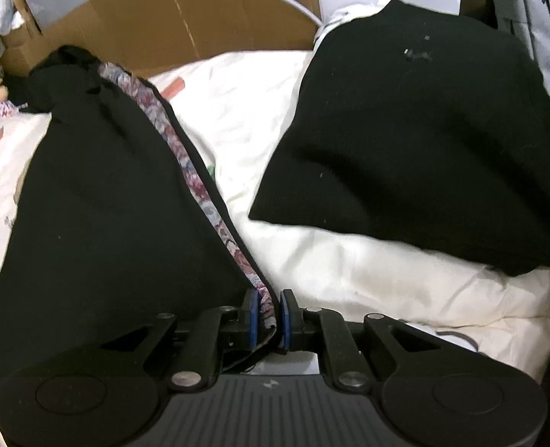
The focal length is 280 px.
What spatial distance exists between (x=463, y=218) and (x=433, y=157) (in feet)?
0.14

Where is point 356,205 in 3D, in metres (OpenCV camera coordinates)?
(0.054, -0.012, 0.184)

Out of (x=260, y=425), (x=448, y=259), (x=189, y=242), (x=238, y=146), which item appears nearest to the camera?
(x=260, y=425)

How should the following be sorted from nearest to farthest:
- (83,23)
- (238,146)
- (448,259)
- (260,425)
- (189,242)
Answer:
(260,425), (448,259), (189,242), (238,146), (83,23)

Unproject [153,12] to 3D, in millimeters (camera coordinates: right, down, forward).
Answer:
(-218, -385, 369)

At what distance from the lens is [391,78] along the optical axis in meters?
0.18

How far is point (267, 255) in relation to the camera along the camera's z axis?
20.0 cm

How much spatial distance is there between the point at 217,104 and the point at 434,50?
24.6cm

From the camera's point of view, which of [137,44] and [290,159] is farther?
[137,44]

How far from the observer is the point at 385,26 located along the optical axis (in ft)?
0.73

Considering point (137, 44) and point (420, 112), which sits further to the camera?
point (137, 44)

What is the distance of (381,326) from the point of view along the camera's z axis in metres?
0.08

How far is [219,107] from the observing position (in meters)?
0.31

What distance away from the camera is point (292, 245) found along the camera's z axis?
7.77 inches

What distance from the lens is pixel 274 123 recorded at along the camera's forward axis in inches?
11.10

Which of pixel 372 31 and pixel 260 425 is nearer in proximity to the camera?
pixel 260 425

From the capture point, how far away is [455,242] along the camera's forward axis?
150 mm

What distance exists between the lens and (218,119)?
0.987 feet

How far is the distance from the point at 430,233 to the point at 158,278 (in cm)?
18.9

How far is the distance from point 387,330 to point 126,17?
0.63m

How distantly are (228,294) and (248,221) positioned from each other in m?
0.07

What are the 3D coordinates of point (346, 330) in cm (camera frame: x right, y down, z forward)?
(2.2, 3.3, 8.0)

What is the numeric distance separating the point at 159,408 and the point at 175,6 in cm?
53.4
